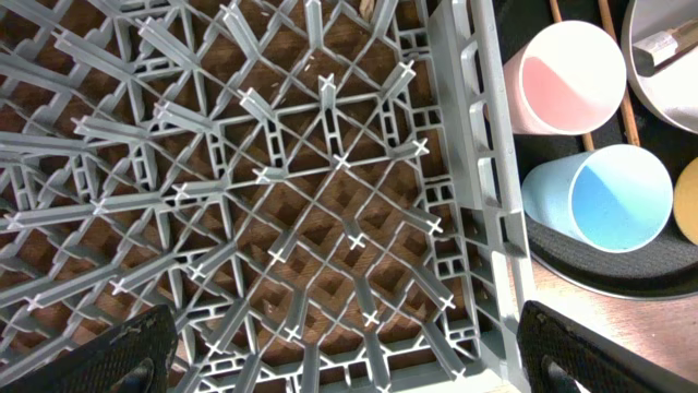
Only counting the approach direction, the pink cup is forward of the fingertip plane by 0.205 m.
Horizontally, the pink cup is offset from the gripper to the right.
